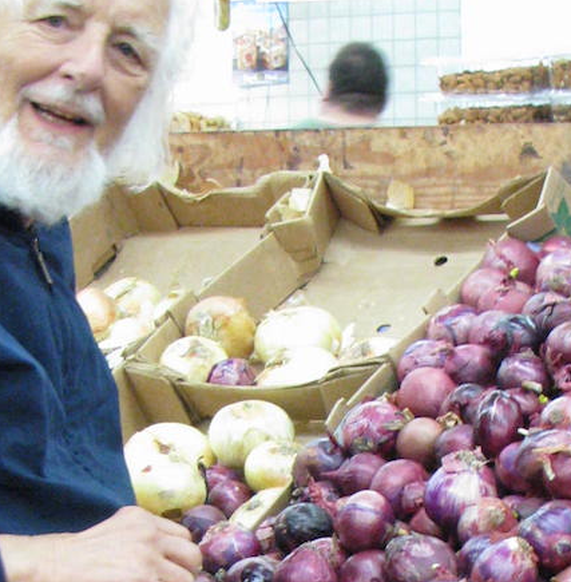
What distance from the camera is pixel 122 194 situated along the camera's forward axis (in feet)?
10.5

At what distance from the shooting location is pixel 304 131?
3.20 metres

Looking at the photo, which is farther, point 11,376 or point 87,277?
point 87,277

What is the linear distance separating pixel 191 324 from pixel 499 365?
35.0 inches

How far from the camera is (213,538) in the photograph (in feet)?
5.99

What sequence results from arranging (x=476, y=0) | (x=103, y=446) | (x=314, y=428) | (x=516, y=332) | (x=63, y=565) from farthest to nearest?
(x=476, y=0) → (x=314, y=428) → (x=516, y=332) → (x=103, y=446) → (x=63, y=565)

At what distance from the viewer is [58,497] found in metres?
1.22

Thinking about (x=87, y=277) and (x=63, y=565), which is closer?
(x=63, y=565)

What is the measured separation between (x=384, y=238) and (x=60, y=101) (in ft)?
5.52

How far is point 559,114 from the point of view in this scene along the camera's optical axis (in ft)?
9.34

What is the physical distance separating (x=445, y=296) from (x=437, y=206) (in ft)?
2.07

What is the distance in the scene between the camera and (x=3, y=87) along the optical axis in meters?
1.22

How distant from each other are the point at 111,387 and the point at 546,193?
1.28m

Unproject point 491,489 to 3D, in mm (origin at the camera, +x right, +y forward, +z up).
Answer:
(292, 1700, -280)

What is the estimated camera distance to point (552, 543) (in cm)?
155

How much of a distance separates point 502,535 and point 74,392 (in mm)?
607

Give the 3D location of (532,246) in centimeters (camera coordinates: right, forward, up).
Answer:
(48, 237, 9)

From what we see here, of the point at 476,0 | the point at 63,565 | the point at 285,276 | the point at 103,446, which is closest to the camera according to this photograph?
the point at 63,565

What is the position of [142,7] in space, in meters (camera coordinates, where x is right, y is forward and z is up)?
(-0.15, 1.28, 0.29)

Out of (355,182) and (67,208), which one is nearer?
(67,208)

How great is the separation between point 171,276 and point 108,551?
6.36 ft

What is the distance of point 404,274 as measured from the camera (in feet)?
9.09

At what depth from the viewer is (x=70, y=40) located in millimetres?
1240
